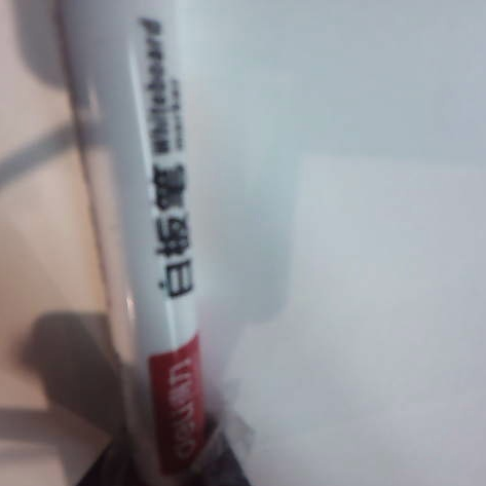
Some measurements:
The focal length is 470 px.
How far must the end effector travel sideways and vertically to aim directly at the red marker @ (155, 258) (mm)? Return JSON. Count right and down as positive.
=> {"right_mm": -1, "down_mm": -42}
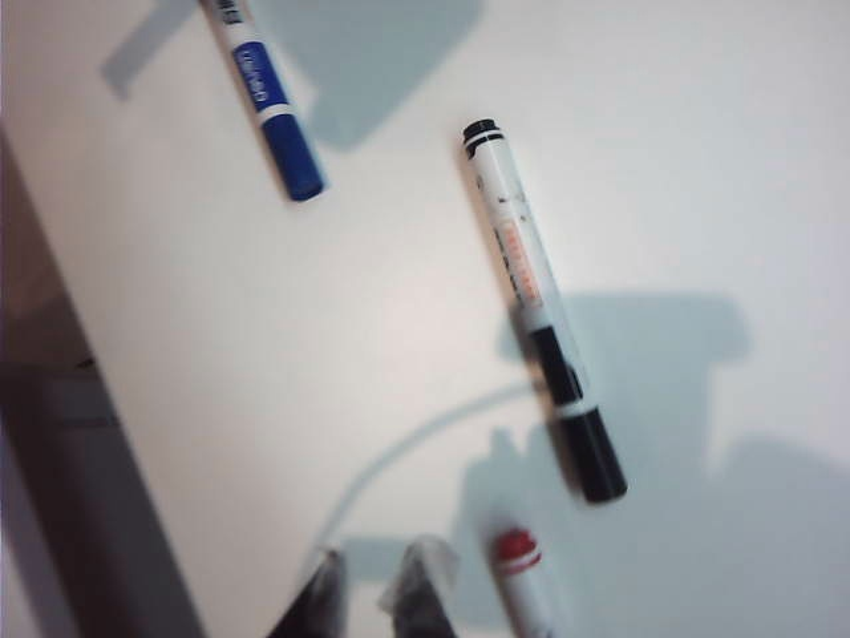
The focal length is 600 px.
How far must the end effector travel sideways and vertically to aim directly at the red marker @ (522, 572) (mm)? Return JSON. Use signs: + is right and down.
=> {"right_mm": 40, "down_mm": 112}
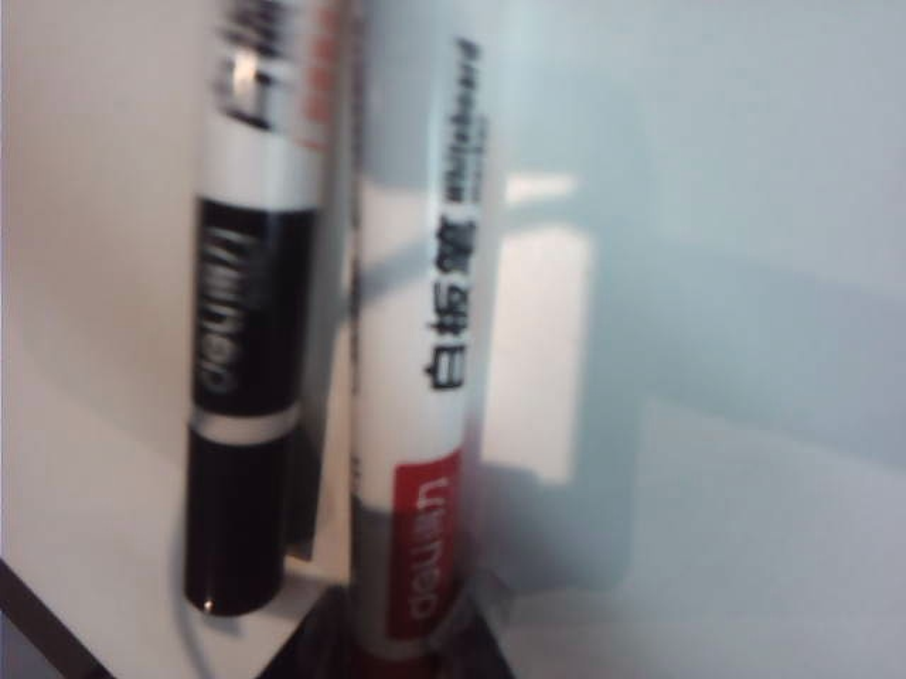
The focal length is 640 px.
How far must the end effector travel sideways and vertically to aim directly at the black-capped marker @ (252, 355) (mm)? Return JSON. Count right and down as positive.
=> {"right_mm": -17, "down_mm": -38}
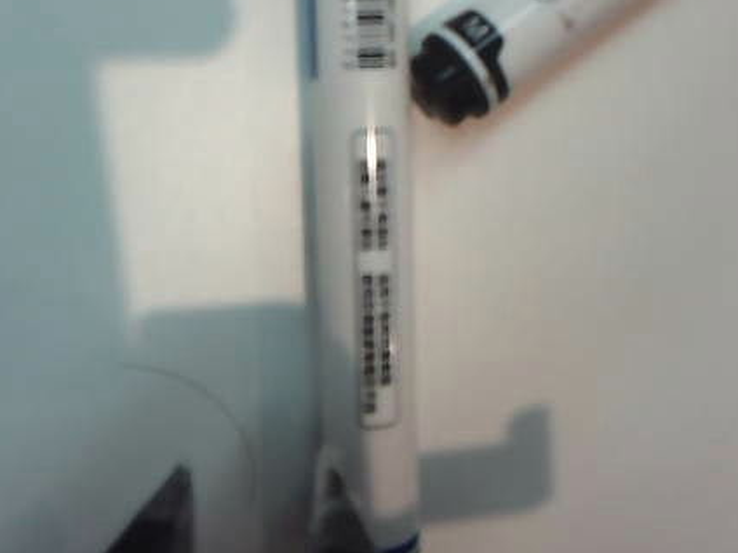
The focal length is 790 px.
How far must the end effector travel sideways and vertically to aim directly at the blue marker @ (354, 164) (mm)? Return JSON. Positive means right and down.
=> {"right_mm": 12, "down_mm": -26}
